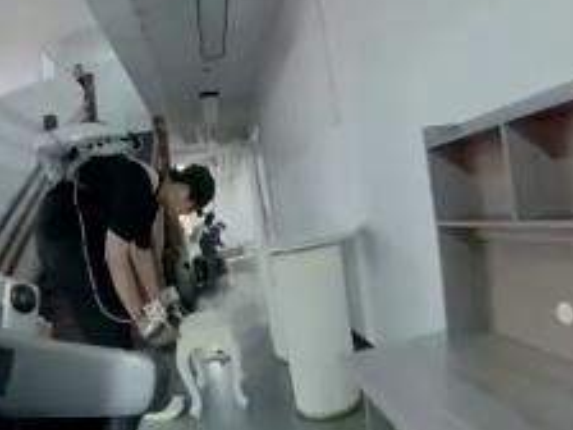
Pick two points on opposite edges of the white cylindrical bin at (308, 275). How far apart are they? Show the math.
Real size ≈ 29.4 cm
Edge pixels: (274, 330), (348, 325)
Apparent size = √((348 - 274)² + (330 - 325)²) = 74 px
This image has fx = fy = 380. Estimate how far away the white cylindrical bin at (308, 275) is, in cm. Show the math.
Depth = focal length · real size / apparent size = 380 · 29.4 / 74 = 151.0 cm
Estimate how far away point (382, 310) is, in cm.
175.1
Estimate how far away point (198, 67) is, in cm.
307.3
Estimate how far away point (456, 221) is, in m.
0.923
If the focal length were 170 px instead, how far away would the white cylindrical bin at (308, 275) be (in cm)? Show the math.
Depth = focal length · real size / apparent size = 170 · 29.4 / 74 = 67.5 cm
